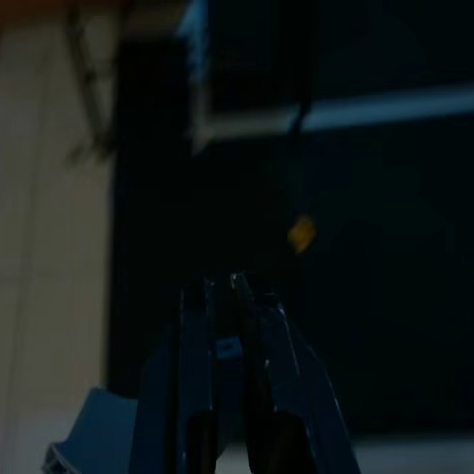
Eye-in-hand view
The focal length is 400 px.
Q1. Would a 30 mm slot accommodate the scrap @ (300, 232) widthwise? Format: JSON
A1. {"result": false}

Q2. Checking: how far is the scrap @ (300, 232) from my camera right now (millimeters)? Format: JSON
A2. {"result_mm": 751}

